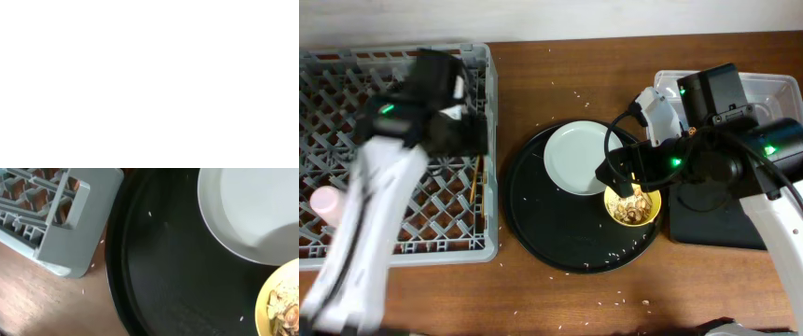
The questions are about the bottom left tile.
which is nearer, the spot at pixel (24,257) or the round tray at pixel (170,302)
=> The round tray at pixel (170,302).
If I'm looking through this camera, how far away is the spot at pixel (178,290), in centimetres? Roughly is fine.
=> 40 centimetres.
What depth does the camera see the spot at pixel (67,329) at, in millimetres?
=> 464 millimetres.
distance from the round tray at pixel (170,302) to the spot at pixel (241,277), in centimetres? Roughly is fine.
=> 10 centimetres.
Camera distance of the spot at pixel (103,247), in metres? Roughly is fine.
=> 0.46 metres.
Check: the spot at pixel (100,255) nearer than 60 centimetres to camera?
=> Yep.
